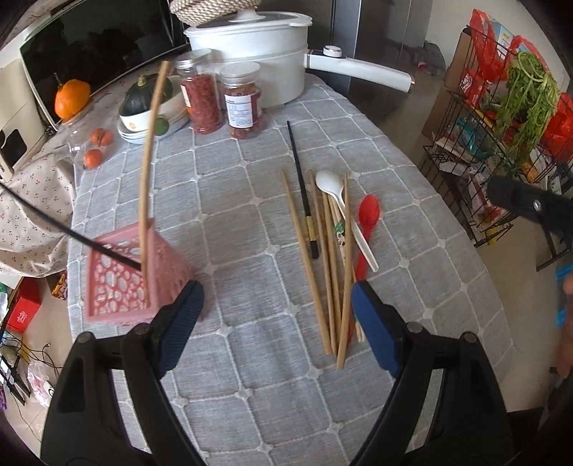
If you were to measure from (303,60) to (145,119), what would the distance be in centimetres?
29.6

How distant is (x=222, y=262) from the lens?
0.785 feet

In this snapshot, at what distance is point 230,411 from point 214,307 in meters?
0.116

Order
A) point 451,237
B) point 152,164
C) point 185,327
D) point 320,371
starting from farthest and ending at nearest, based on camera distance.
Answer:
point 152,164 → point 451,237 → point 320,371 → point 185,327

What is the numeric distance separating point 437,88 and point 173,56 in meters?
2.093

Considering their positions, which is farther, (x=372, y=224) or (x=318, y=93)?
(x=318, y=93)

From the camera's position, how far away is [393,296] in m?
0.210

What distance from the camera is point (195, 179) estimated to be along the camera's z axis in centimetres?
30.0

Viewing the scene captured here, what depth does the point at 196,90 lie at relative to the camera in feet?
0.903

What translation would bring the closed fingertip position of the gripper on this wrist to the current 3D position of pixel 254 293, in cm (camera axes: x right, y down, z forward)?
(-2.3, 3.6, 9.1)

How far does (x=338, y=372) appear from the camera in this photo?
0.576 ft

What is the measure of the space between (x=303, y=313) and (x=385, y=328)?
147 mm

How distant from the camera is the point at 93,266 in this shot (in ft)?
0.450

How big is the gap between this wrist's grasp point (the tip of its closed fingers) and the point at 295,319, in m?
0.098

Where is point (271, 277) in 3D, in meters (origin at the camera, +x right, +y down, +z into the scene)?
(-0.005, 0.055, 0.230)

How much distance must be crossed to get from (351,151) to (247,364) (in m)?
0.324

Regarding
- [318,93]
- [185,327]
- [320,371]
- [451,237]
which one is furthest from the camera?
[318,93]

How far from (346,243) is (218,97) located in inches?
11.89

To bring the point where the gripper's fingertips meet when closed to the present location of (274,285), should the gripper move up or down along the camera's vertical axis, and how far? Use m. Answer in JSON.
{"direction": "down", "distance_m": 0.028}

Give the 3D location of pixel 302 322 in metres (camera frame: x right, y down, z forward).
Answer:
(0.025, 0.097, 0.205)

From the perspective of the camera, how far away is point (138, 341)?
0.061 m

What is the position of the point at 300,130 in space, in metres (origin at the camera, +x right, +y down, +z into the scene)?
(0.040, -0.160, 0.346)

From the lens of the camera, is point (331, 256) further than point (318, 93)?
No

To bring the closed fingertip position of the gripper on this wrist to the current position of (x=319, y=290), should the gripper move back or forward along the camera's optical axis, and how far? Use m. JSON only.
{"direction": "forward", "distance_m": 0.089}

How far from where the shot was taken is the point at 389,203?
27.1 centimetres

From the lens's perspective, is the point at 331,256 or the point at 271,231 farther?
the point at 271,231

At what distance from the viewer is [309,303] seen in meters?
0.215
